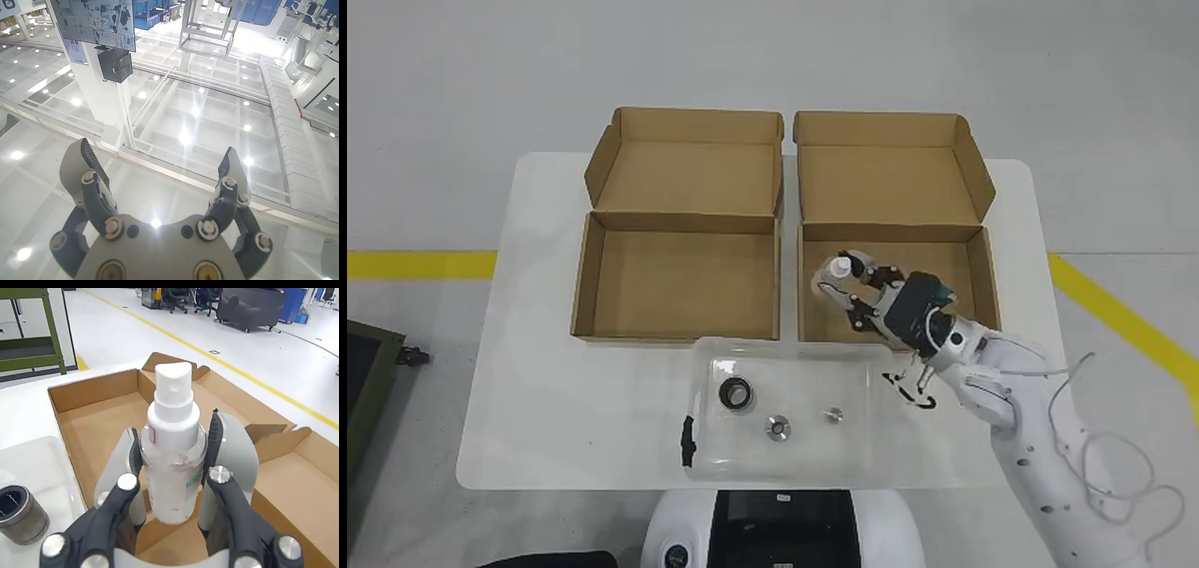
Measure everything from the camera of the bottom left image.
How far off is the white spray bottle @ (172, 469) from whoever took this picture?
[A] 0.35 m [B] 0.19 m [C] 0.06 m [D] 0.11 m
D
Determine whether point (13, 346) or point (116, 491) is closer to the camera.
[A] point (116, 491) [B] point (13, 346)
A
Compare the depth of point (128, 307) and point (62, 509). Which is farther?
[A] point (62, 509) [B] point (128, 307)
B
Tell me the distance from the camera to point (318, 331).
[A] 5.23 m [B] 3.33 m
B
